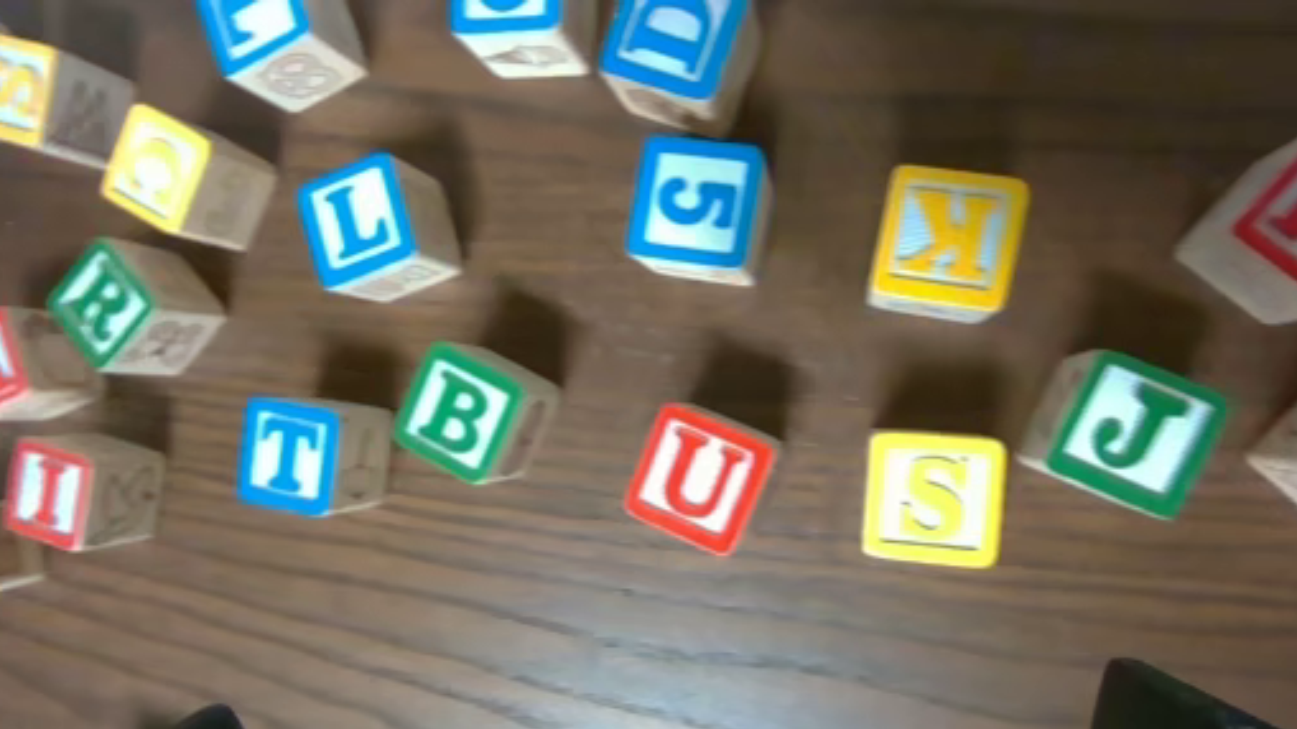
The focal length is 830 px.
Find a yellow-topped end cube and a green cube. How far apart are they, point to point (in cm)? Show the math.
Yellow-topped end cube: at (936, 495), depth ≈ 19.3 cm
Green cube: at (1127, 421), depth ≈ 18.3 cm
Gap across the image ≈ 4.3 cm
Depth gap = 19.3 − 18.3 = 1.0 cm
Distance = √(gap across the image² + depth gap²) = √(4.3² + 1.0²) = 4.4 cm
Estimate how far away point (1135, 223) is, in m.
0.207
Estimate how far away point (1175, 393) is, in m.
0.180
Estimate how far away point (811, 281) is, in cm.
22.6
